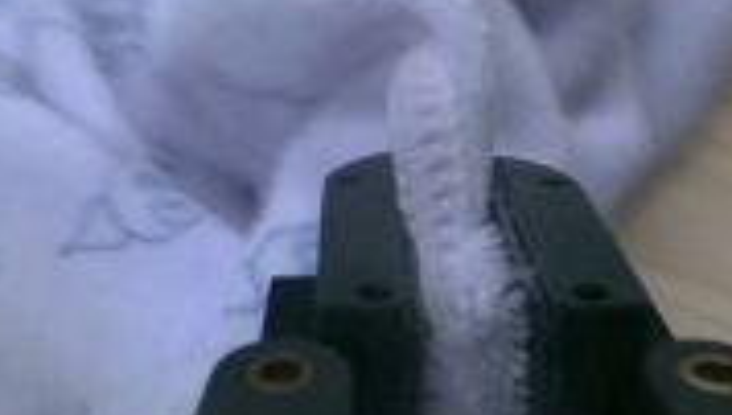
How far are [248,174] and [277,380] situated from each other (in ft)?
0.31

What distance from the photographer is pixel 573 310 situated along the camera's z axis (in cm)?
7.5

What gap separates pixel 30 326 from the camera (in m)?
0.14

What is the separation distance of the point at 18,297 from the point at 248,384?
3.61 inches

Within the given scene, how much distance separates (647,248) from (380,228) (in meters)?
0.09

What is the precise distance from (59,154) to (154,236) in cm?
2.7

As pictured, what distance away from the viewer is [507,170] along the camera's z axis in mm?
104

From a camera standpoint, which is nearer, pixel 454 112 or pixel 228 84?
pixel 454 112

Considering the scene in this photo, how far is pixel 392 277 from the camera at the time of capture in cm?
8.1

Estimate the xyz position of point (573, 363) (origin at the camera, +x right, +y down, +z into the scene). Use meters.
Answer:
(0.018, 0.013, 0.076)

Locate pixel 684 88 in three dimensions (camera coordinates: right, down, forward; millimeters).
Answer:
(61, -23, 171)

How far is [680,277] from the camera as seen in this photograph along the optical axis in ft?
0.53

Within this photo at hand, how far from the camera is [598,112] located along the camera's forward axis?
0.529 feet

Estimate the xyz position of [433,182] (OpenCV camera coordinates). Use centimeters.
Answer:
(0.8, -0.3, 10.1)

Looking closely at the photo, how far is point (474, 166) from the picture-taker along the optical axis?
10.4 centimetres

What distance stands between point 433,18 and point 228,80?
50mm

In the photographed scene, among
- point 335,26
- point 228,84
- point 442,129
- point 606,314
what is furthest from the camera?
point 228,84

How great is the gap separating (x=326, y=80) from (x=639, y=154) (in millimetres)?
62

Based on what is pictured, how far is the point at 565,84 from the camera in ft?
0.52

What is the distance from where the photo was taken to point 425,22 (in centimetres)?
12.2

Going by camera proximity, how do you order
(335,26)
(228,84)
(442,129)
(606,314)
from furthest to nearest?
1. (228,84)
2. (335,26)
3. (442,129)
4. (606,314)

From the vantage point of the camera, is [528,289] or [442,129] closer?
[528,289]

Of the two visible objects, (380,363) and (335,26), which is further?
(335,26)
